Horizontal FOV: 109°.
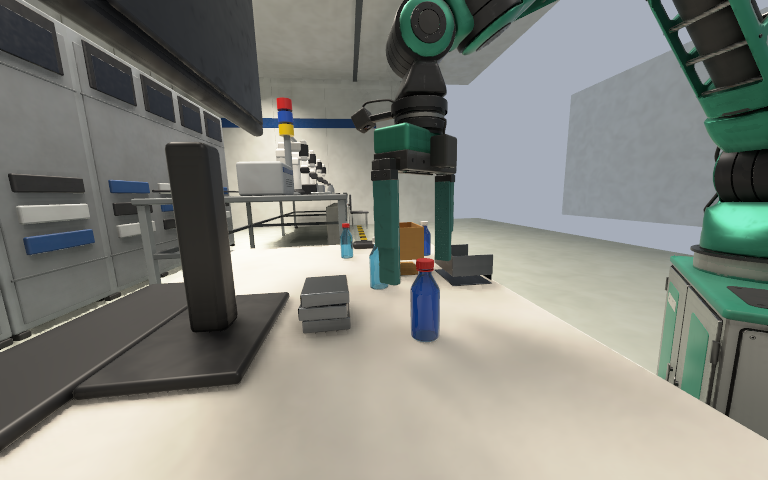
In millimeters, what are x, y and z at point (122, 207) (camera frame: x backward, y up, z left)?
(-2782, 325, 2614)

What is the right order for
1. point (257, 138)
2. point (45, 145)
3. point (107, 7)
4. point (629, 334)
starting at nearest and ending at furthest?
point (107, 7), point (629, 334), point (45, 145), point (257, 138)

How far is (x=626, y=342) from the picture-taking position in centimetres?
172.1

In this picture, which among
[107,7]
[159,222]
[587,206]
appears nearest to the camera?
[107,7]

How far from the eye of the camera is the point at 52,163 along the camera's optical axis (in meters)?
2.164

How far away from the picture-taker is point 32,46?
203.7 centimetres

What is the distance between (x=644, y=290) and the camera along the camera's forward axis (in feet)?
8.498

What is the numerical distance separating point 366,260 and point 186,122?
4518mm

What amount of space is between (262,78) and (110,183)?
6.732 metres

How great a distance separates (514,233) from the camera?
629.4cm

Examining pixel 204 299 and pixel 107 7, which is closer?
pixel 107 7

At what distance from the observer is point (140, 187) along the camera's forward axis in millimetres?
3035

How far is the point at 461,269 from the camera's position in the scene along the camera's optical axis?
59.2cm

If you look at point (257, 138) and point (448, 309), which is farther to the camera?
point (257, 138)

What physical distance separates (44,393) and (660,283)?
3.978m

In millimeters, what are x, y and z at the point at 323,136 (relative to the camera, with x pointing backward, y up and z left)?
(-8406, 3126, 1827)

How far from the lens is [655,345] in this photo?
5.514 ft

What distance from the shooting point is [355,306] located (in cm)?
50.1

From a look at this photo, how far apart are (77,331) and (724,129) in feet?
3.499

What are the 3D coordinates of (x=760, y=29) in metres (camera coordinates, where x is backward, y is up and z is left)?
(-0.382, 0.289, -0.516)

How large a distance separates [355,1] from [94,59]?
13.473ft

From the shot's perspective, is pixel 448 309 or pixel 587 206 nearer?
pixel 448 309

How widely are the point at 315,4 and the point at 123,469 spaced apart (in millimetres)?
6558
